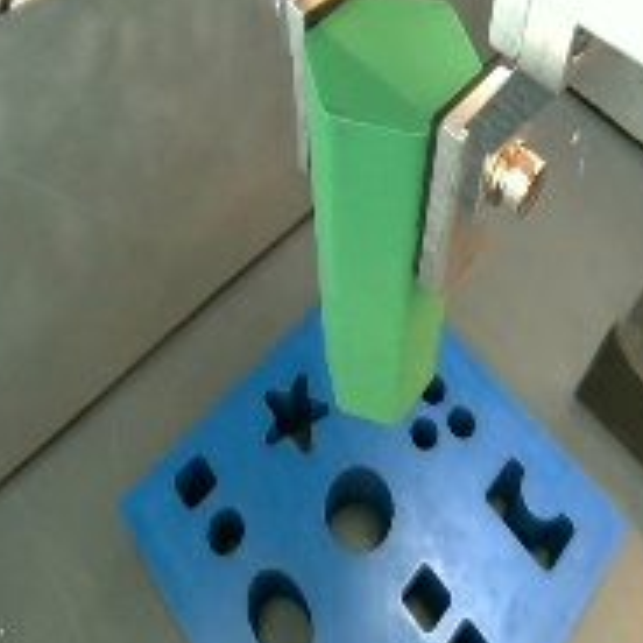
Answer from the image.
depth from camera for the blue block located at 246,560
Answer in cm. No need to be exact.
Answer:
32 centimetres
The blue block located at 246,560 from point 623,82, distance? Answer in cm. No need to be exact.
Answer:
51 centimetres
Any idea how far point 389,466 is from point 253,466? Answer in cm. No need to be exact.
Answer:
9 centimetres
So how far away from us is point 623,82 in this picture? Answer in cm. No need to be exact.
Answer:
54 centimetres
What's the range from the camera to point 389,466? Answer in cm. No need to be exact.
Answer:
34 centimetres
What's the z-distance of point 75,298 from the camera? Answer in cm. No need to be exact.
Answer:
37 centimetres
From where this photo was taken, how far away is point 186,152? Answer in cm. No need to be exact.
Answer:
38 centimetres
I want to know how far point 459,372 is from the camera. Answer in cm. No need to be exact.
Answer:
37 centimetres
